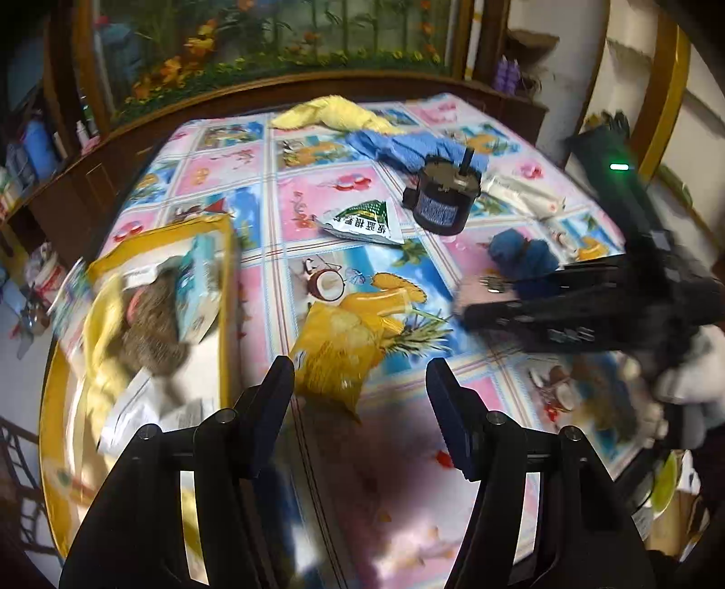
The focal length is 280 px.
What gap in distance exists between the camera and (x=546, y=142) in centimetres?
124.6

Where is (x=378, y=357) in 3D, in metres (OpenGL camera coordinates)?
(0.013, -0.042, -0.190)

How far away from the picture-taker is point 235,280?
203mm

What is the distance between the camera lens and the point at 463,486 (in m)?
0.137

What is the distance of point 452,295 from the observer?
0.225 meters

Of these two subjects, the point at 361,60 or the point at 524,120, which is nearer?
the point at 361,60

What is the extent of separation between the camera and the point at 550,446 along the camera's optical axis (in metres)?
0.063

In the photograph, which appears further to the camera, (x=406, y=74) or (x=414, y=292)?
(x=406, y=74)

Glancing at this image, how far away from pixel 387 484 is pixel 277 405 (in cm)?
9.8

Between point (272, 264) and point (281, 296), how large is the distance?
0.037 metres

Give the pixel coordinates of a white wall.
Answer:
(584, 68)

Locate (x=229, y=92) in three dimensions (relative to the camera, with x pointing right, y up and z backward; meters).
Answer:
(-0.555, 0.874, -0.861)

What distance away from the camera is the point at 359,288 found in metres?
0.226

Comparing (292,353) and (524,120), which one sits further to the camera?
(524,120)

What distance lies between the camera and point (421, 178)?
24.2 centimetres

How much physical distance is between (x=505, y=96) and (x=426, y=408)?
161.1 cm

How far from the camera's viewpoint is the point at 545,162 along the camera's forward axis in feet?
1.227

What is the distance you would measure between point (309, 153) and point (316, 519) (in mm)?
428

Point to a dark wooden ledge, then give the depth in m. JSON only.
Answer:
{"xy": [254, 92], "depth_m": 0.910}
